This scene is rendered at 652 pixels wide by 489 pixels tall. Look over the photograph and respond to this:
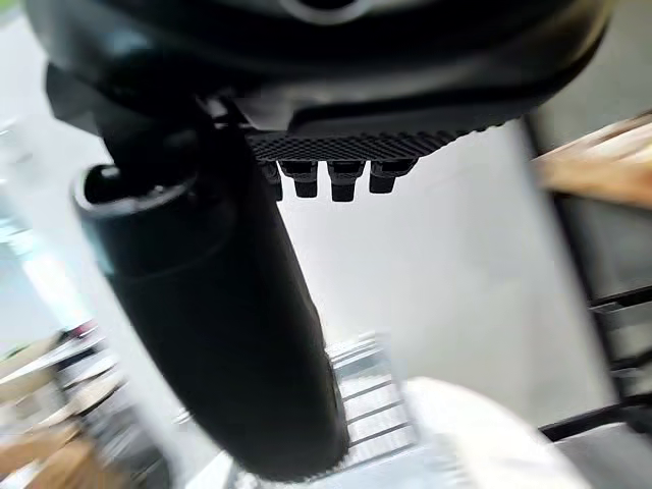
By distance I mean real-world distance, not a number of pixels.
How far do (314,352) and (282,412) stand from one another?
1.4 centimetres

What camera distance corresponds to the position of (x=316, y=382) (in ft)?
0.213

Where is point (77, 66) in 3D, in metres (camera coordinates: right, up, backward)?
(-0.037, 0.028, -0.045)

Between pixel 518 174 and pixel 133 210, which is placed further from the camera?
pixel 518 174

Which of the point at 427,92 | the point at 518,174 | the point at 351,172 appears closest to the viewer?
the point at 427,92

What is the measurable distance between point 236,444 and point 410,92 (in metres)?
0.077

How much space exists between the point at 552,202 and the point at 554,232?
0.074 meters

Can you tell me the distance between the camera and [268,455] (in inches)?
2.70

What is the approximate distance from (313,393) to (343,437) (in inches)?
0.85

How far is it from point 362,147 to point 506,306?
31.54 inches

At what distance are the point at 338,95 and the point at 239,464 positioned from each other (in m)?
0.081

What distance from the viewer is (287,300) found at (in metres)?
0.060

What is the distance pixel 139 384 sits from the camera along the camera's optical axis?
2.747 feet

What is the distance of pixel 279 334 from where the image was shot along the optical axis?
59 millimetres

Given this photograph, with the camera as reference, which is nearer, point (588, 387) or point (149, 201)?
point (149, 201)

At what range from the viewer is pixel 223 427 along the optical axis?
6.5cm

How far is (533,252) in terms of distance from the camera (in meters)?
0.713

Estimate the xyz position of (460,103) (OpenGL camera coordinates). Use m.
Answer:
(0.023, 0.025, -0.051)

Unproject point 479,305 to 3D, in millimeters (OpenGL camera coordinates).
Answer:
(374, -124, -737)

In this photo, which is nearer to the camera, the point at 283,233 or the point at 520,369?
the point at 283,233

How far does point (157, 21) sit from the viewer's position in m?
0.041

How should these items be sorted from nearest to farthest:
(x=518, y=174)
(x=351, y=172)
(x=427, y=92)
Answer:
(x=427, y=92) → (x=351, y=172) → (x=518, y=174)

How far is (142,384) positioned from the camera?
2.744 feet
